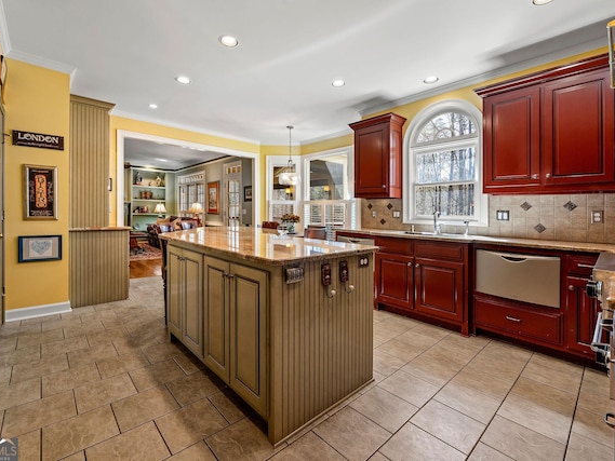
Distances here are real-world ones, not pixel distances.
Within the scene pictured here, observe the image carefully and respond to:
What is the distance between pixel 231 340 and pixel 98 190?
3294 millimetres

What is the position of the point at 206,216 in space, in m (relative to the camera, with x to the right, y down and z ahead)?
(-3.21, -0.45, 9.59)

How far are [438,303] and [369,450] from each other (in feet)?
6.69

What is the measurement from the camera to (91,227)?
3.83 meters

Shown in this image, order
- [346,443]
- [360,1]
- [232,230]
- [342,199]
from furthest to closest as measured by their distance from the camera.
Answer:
[342,199] > [232,230] > [360,1] > [346,443]

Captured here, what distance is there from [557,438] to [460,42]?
3.12 metres

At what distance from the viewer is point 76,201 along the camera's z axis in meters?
3.73

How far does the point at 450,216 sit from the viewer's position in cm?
391

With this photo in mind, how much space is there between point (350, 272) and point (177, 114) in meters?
4.39

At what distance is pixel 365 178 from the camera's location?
4.40 m

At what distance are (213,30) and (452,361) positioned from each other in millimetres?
3483

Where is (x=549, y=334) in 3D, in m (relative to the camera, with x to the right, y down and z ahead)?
(2.01, 0.86, 2.63)

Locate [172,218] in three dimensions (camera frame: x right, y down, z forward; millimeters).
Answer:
(-4782, -420, 10588)

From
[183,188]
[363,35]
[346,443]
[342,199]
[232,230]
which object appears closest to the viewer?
[346,443]

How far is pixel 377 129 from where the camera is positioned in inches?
166

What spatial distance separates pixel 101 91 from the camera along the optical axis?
392 cm

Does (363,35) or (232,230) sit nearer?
(363,35)

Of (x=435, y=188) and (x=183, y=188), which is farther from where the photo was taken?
(x=183, y=188)

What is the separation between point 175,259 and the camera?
2.58 metres

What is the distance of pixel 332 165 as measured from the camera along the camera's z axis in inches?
247

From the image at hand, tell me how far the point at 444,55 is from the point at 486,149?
1049 mm

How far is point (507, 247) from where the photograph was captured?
2.83 meters

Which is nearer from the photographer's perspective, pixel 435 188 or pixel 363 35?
pixel 363 35
